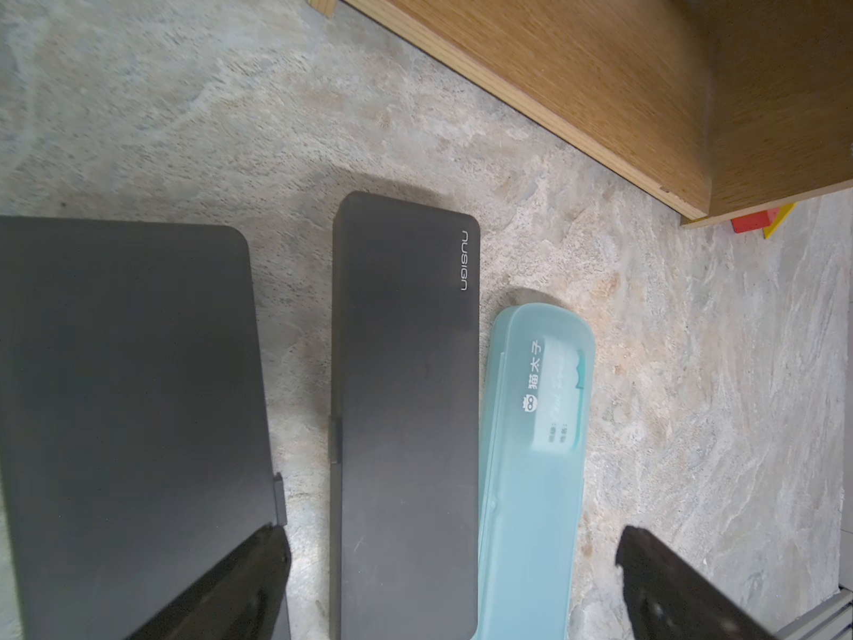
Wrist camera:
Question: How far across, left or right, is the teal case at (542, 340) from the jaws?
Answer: 2.0in right

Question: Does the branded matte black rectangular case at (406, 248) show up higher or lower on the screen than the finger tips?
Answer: higher

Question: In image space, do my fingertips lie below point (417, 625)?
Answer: no

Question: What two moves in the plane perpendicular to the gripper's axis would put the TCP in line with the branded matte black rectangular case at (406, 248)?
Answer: 0.9in left, then 1.9in up

